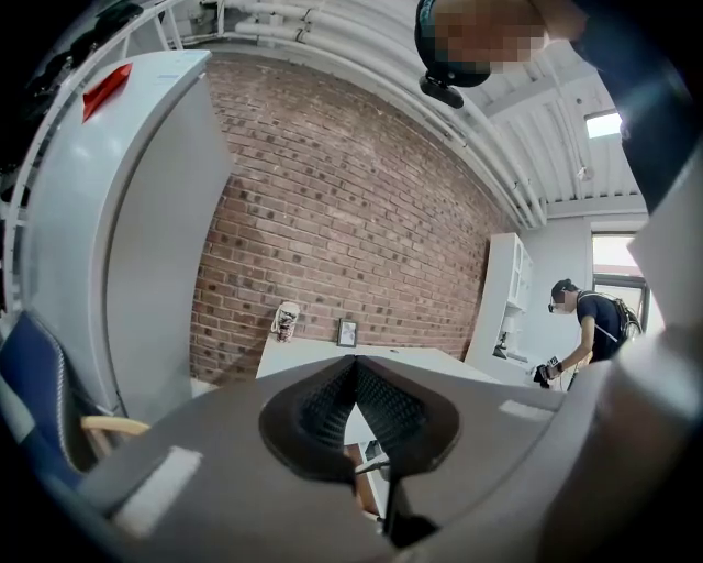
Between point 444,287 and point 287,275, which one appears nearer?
point 287,275

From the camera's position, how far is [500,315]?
115.0 centimetres

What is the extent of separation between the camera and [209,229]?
615 mm

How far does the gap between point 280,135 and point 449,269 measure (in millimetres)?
1427

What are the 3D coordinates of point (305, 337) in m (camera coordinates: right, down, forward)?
(-0.247, 0.306, 0.831)

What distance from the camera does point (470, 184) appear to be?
1276 mm

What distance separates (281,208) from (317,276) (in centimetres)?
38.0

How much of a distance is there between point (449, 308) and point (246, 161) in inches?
65.49

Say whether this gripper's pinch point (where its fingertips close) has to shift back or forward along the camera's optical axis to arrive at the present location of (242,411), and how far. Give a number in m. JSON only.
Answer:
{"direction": "back", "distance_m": 0.063}

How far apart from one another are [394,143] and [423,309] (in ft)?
3.853

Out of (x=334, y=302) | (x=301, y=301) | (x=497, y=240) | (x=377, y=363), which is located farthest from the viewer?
(x=497, y=240)

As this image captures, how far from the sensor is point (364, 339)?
3.149 ft

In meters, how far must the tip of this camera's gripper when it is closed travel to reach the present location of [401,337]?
1.065

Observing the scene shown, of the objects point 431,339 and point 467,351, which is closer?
point 431,339

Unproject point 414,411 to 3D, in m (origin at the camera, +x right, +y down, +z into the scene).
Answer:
(0.026, 0.057, 0.058)

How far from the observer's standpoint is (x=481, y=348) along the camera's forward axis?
48.24 inches

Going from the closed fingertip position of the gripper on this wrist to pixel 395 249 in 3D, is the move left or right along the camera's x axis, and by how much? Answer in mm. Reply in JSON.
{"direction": "right", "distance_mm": 252}

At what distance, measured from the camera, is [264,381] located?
72 mm

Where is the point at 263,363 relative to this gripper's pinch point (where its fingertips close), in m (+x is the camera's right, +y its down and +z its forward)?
(-0.318, 0.239, 0.389)

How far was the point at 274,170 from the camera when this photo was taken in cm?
69.6

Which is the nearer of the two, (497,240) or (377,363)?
(377,363)

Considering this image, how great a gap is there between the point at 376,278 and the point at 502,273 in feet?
4.042

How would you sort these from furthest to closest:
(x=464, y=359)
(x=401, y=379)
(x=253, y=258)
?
(x=464, y=359) > (x=253, y=258) > (x=401, y=379)

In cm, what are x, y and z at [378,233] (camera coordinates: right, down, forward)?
(14.5, -26.0, 93.6)

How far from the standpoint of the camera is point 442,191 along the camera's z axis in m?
1.118

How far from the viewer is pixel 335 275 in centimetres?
86.4

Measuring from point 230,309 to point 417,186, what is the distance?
4.393 feet
